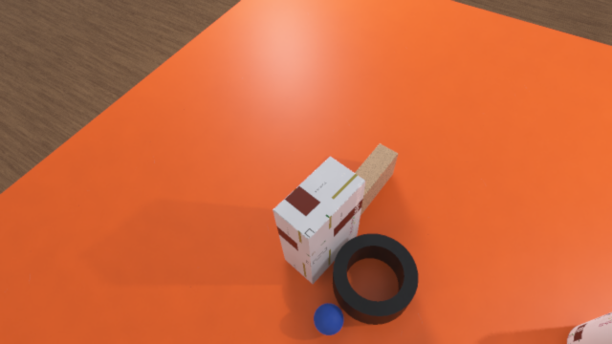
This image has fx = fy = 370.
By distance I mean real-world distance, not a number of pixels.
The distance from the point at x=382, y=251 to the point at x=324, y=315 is 0.12 m.
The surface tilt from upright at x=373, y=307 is 90 deg.
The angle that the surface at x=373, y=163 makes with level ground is 0 deg.
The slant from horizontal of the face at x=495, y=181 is 0 deg.
